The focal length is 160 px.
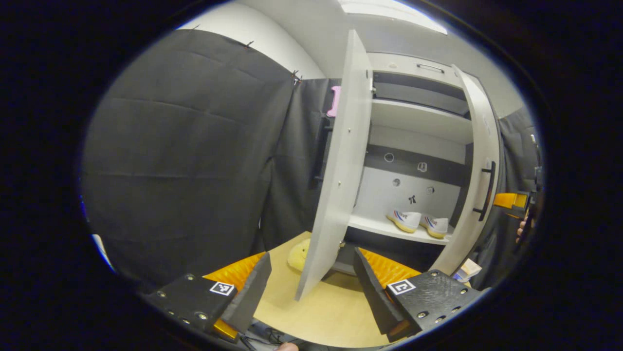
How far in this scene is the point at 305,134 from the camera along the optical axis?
0.519 meters

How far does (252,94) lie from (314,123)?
24.3 cm

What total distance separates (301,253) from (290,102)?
0.593m

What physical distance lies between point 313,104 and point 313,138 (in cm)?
15.8

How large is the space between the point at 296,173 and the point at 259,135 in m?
0.191

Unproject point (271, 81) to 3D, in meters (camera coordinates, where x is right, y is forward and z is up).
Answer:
(-0.147, 0.461, 0.401)

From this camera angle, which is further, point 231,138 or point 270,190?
point 270,190

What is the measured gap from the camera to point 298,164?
0.518 m

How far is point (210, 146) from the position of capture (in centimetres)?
34.4

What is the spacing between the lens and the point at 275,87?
484mm

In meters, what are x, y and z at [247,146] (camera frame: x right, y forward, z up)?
(-0.199, 0.447, 0.110)

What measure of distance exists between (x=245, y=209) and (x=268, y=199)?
0.097 meters

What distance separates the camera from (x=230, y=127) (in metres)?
0.383

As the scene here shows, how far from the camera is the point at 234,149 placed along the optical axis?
0.410 m

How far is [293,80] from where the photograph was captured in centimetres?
55.6

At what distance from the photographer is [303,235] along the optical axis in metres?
0.513

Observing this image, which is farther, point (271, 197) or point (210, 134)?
point (271, 197)

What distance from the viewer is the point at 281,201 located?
528 mm

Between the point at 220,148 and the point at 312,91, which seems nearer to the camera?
the point at 220,148

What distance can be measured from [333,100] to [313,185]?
34.9cm

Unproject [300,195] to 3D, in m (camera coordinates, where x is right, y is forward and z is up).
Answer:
(-0.038, 0.517, -0.069)
